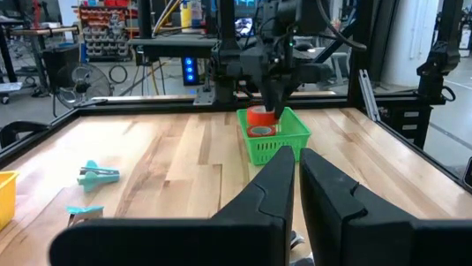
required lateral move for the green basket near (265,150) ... left
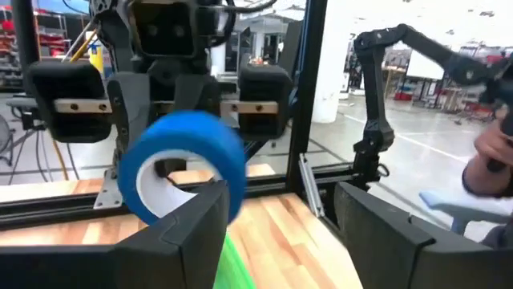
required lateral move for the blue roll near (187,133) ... left
